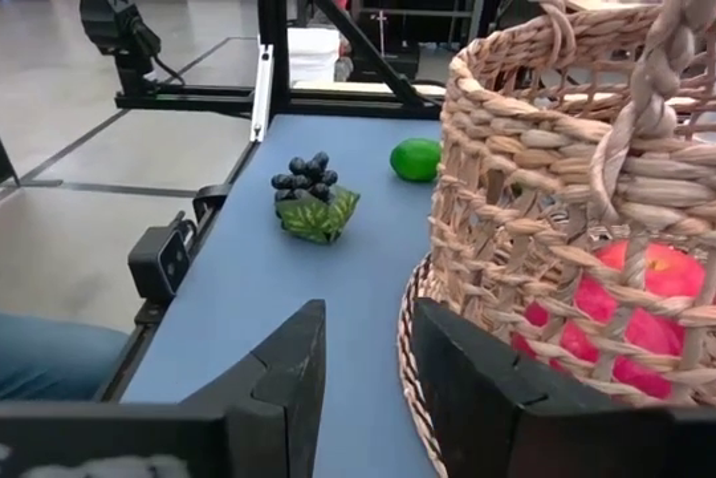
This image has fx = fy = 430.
Query: Is the gap between the fingertips and the large pink-red apple at (674,272) smaller than 0.6 m? Write 1 for yes and 0 for no.
Result: 1
Query: Is the gripper lined up with the basket at (609,166) to within 0.05 m? Write 1 for yes and 0 for no.
Result: 0
Query: What is the remaining forward travel for the fingers to reach the basket at (609,166) (meters)? No need to be exact.
Result: 0.04 m.
